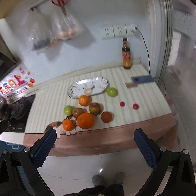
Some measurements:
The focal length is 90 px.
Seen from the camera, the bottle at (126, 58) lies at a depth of 60.8 cm.
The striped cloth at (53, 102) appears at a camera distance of 63.4 cm.
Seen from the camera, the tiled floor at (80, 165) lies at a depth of 95.0 cm.
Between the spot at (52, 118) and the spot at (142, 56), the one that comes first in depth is the spot at (52, 118).
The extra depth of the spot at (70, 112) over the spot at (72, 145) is 9.2 cm.
